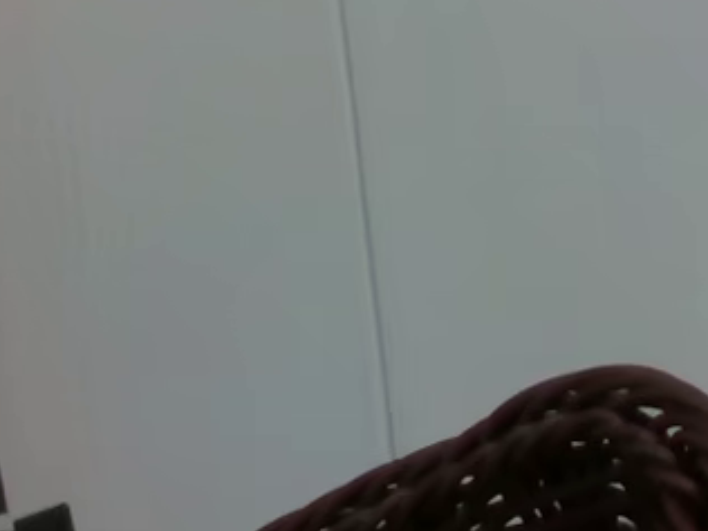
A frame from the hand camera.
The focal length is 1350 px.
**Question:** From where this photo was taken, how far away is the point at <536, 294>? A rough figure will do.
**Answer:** 62 cm

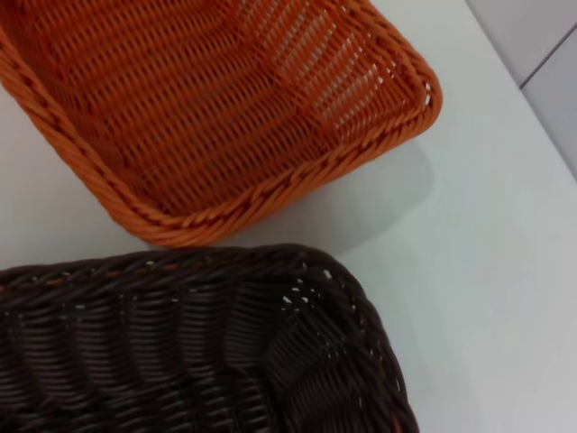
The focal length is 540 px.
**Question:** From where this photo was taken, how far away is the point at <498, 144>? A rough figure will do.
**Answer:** 43 cm

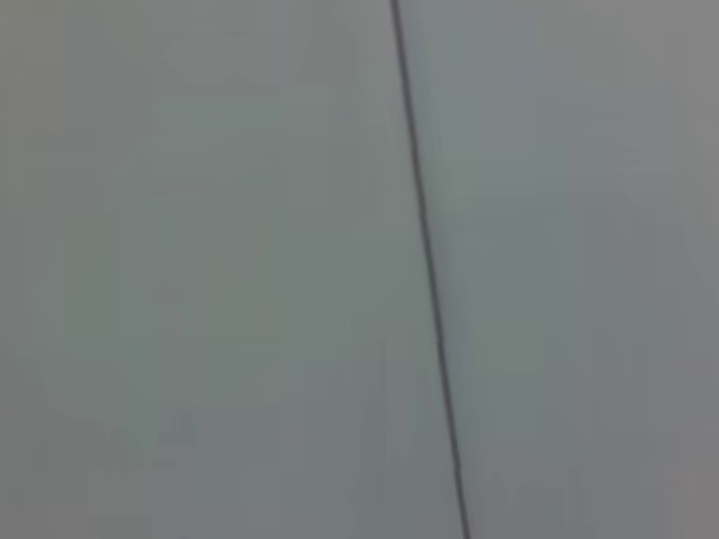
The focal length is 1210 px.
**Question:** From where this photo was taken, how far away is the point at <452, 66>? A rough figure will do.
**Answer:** 44 cm

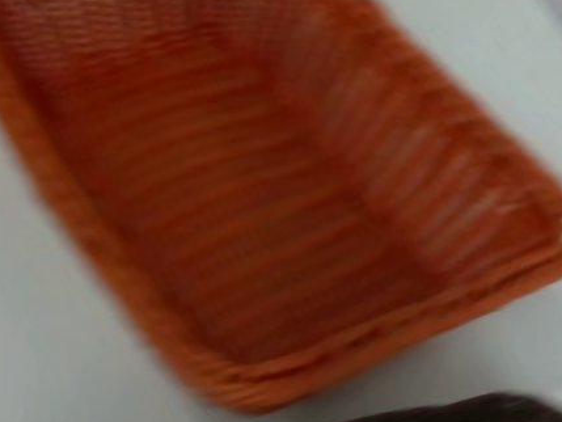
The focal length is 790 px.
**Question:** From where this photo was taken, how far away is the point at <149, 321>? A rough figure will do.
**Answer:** 29 cm

